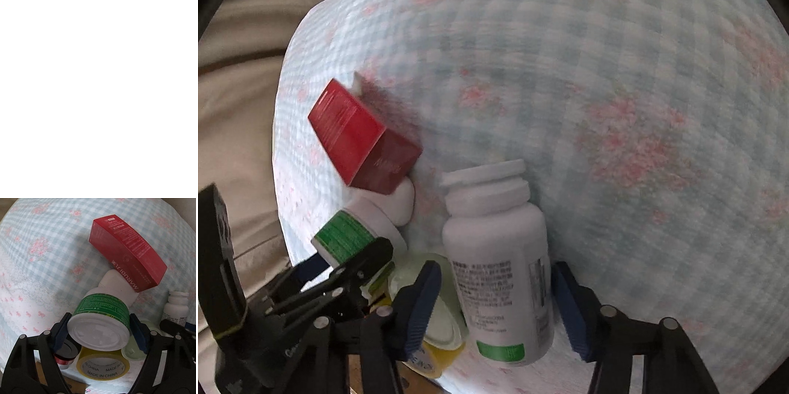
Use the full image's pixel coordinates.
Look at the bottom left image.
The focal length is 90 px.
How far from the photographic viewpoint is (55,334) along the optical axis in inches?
2.89

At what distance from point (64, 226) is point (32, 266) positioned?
89 mm

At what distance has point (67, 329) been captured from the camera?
92mm

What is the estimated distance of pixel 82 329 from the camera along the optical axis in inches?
3.45

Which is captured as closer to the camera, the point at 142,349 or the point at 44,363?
the point at 44,363

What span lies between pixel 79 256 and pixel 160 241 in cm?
14.2

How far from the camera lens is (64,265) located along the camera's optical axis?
0.427 feet

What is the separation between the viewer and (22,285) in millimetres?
138

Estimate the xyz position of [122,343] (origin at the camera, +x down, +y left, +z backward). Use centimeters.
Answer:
(5.2, -2.6, -9.0)

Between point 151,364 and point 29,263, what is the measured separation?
0.700 ft

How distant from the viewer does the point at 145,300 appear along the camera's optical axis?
0.136 meters

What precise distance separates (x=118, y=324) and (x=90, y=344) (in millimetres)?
48

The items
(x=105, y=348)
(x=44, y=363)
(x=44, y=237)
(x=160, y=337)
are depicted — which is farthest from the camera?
(x=44, y=237)

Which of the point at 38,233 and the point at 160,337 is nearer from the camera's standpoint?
the point at 160,337

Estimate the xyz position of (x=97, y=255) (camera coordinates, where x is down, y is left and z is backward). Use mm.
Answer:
(-59, 2, -125)

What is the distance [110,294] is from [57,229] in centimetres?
14.3

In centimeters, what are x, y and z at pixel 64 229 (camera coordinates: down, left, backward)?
(-11.1, 5.7, -11.9)

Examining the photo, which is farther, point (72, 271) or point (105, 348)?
point (72, 271)

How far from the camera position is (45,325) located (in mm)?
153

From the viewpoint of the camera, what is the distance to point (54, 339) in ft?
0.225

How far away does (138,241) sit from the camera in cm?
8.3

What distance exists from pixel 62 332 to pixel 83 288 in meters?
0.072

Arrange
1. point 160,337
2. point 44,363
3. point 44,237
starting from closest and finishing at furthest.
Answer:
point 44,363 → point 160,337 → point 44,237
